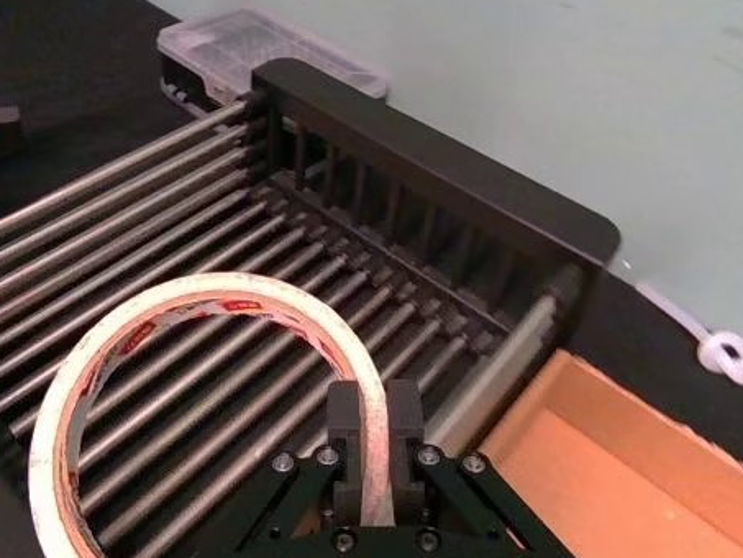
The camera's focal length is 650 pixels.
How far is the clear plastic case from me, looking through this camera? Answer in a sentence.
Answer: From the lens, the clear plastic case is about 46.1 centimeters away.
